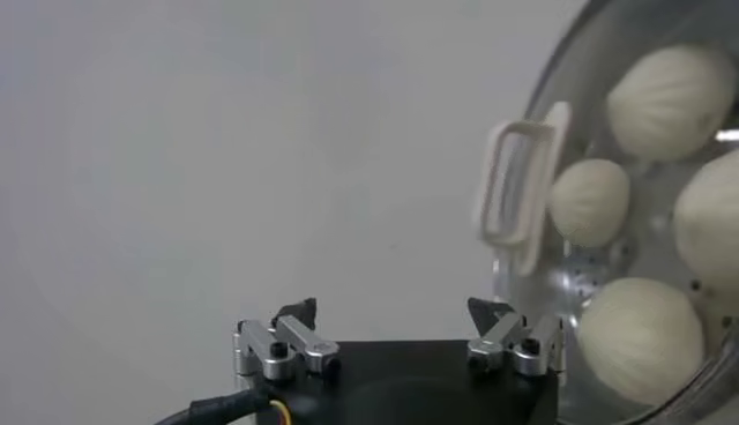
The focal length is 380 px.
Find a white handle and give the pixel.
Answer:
(520,185)

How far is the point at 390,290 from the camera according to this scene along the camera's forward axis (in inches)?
22.05

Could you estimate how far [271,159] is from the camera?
55.3 centimetres

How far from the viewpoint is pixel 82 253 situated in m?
0.574

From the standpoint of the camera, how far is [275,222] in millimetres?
560

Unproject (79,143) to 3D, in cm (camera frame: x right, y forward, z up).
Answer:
(-44.0, 56.1, 10.8)

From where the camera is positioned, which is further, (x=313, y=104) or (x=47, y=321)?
(x=47, y=321)

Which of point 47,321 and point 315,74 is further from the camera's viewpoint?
point 47,321

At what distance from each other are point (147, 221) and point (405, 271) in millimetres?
396

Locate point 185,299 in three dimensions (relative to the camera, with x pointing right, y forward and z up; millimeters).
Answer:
(-286, 575, -127)

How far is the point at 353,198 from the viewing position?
1.814ft

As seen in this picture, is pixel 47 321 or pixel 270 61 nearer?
pixel 270 61

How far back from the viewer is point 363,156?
21.56 inches

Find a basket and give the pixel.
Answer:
[590, 201]

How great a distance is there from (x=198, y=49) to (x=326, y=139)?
22.7cm

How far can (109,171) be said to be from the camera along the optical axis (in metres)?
0.564

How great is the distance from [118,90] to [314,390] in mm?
596

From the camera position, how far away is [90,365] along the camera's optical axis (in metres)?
0.587

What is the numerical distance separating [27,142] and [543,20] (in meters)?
0.772
